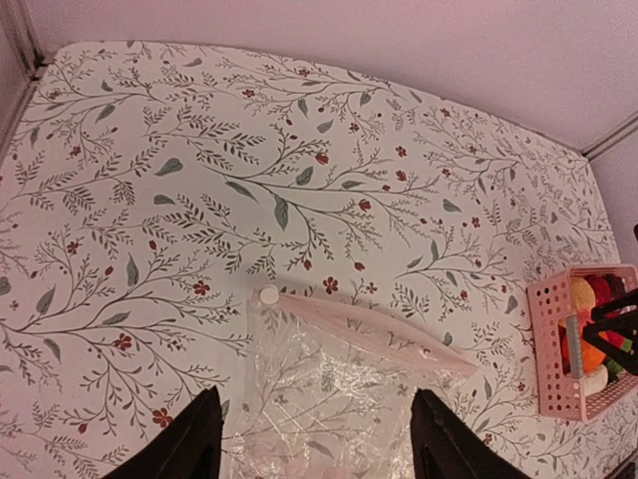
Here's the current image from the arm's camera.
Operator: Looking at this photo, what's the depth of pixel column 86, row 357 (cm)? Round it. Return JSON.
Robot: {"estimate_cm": 25}
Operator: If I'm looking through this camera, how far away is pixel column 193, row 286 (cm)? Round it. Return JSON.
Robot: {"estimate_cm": 30}
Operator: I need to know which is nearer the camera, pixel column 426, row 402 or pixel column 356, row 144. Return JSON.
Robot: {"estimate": "pixel column 426, row 402"}
